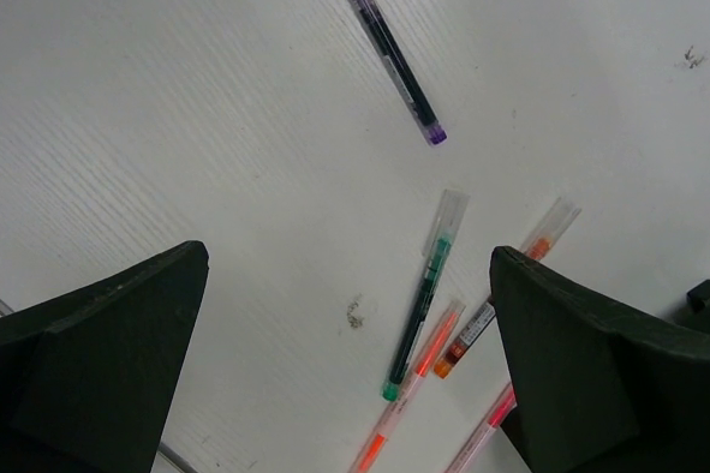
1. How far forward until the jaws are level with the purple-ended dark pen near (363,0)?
around 15.7cm
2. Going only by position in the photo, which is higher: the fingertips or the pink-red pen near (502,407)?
the fingertips
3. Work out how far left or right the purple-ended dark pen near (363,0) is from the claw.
right 0.5cm
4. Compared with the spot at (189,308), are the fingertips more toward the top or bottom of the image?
top
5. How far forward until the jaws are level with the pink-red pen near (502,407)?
around 1.2cm
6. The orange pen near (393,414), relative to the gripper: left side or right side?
right
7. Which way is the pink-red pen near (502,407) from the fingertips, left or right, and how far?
right 10.2cm
